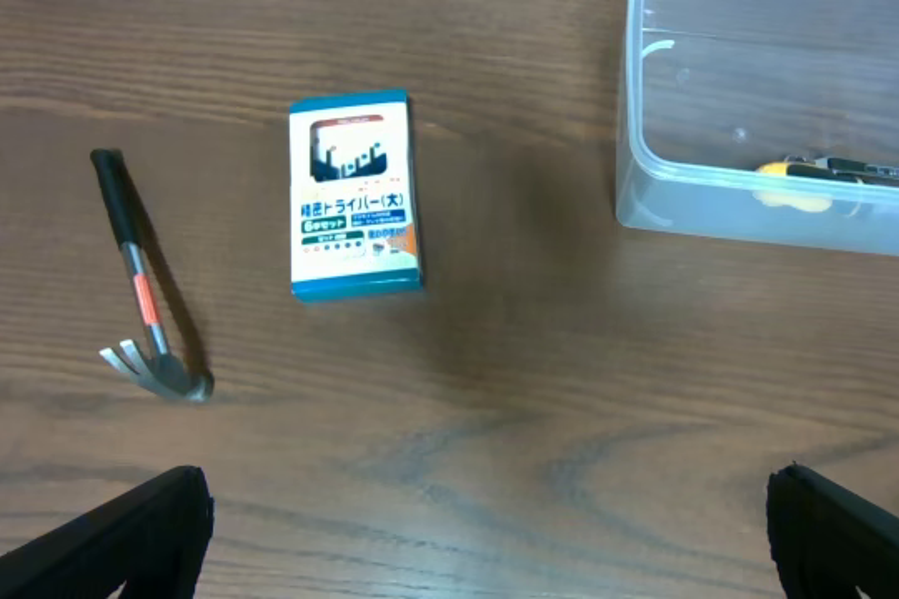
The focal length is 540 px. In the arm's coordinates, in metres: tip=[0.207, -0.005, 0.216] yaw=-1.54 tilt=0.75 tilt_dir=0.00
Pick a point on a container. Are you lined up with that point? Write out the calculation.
Container: pixel (878, 82)
Spot straight below the gripper: (494, 470)
Offset right in the image ~ 0.274 m
Offset up in the image ~ 0.270 m
Image right, in the arm's axes = (cos(yaw), sin(yaw)) = (cos(-1.54), sin(-1.54)) = (0.031, -1.000)
Image up, in the arm's axes = (-sin(yaw), cos(yaw)) = (1.000, 0.031)
Move = offset right * image right + offset up * image up = 0.274 * (0.031, -1.000) + 0.270 * (1.000, 0.031) = (0.278, -0.266) m
New position = tip + move = (0.207, -0.005) + (0.278, -0.266) = (0.485, -0.271) m
Length of the move = sqrt(0.278**2 + (-0.266)**2) = 0.385 m
Lined up (within 0.02 m)? 0.385 >= 0.02, so no
